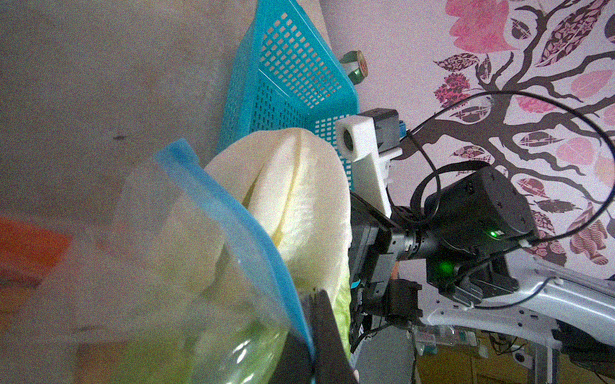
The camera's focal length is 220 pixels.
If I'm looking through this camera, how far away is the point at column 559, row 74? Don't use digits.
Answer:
forty-seven centimetres
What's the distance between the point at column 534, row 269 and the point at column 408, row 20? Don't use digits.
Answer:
fifty-nine centimetres
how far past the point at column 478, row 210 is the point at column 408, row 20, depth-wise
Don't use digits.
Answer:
thirty-nine centimetres
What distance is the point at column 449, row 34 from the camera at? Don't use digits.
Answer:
fifty-three centimetres
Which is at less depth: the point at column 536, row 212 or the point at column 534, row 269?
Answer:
the point at column 534, row 269
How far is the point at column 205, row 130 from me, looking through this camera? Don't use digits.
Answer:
twenty-seven centimetres
